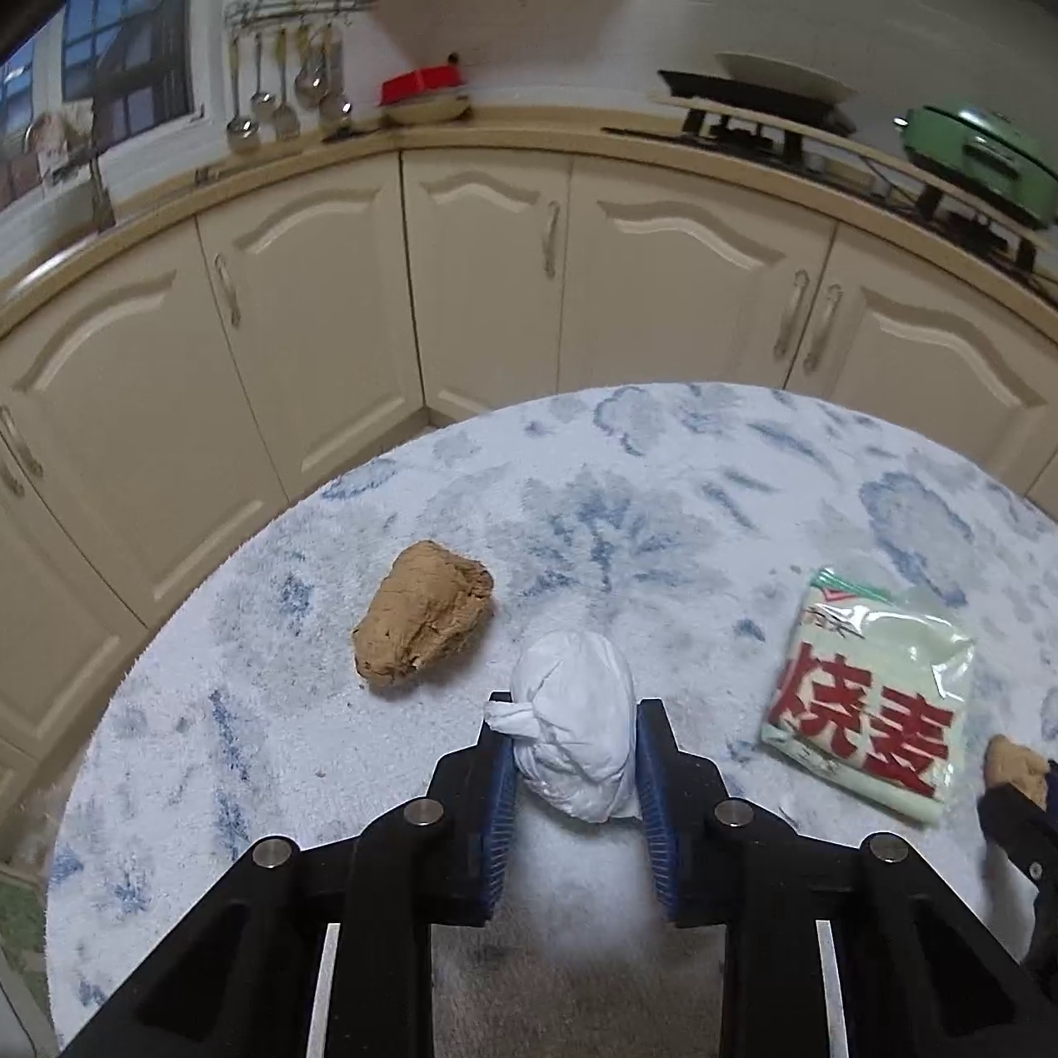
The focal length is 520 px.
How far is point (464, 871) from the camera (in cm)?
6.7
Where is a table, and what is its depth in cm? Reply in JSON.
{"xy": [239, 751], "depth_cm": 12.4}
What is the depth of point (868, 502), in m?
0.202
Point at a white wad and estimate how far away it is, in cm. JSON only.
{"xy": [576, 734], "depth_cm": 10.5}
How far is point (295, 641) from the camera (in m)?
0.148
